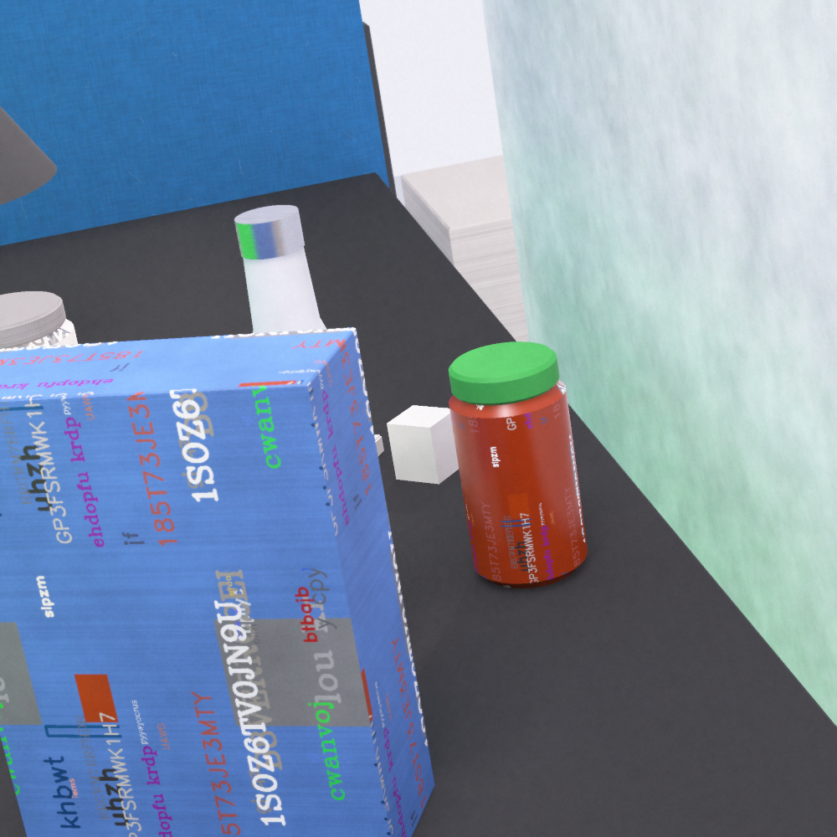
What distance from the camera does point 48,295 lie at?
123.3 centimetres

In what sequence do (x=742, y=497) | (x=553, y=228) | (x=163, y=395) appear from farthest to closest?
(x=553, y=228) → (x=742, y=497) → (x=163, y=395)

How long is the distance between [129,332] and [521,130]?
507mm

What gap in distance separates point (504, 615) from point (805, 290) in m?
0.319

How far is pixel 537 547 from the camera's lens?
38.64 inches

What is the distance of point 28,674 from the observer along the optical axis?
0.785 metres

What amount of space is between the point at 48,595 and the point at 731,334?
2.216 ft

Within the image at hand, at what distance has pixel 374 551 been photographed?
0.765m

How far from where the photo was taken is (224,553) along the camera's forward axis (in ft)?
2.418

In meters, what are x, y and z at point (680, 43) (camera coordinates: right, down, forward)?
(0.179, -0.257, 1.295)

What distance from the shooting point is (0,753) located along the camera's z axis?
3.008 ft

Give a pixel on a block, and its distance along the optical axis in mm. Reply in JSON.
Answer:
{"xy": [423, 444], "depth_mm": 1140}

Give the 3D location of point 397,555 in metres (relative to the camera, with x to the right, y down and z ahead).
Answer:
(-0.012, 0.077, 1.059)

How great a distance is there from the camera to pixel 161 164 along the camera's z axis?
1.880 m

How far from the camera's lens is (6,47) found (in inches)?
71.45

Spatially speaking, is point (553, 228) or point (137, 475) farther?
point (553, 228)

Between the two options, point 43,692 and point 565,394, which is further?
point 565,394

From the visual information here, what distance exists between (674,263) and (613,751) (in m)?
0.652
